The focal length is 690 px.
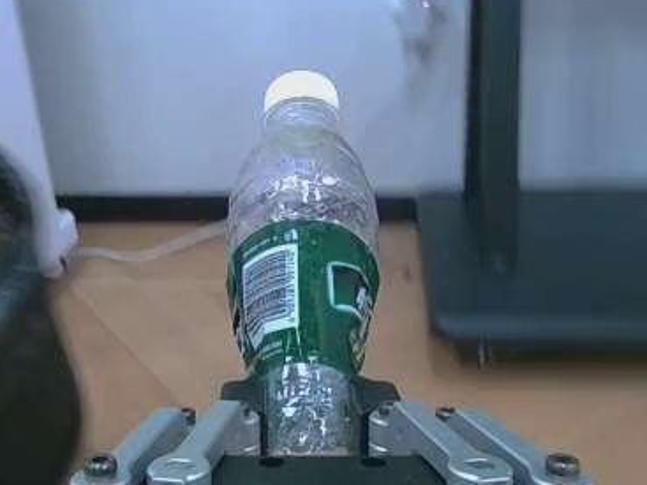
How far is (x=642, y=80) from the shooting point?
106.5cm

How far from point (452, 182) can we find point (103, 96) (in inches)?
24.32

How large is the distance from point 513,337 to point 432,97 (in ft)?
1.640

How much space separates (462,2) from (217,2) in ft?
1.249

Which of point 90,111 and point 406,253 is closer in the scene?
point 406,253

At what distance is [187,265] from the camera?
3.590 feet

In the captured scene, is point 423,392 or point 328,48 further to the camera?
point 328,48

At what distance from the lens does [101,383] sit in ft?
2.638

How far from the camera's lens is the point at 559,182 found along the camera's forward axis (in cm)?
113.5

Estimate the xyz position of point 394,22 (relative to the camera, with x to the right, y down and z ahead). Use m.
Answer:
(0.107, -0.340, 1.070)

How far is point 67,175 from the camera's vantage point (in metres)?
1.251

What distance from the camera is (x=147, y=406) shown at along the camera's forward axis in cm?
76.2

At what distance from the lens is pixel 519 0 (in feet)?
2.541

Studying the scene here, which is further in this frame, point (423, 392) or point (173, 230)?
point (173, 230)

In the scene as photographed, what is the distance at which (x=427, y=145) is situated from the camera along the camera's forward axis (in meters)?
1.145

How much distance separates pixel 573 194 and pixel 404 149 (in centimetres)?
27.0

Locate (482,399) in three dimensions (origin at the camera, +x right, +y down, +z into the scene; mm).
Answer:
(169, 169, 759)

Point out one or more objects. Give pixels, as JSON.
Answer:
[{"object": "bottle", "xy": [305, 254]}]
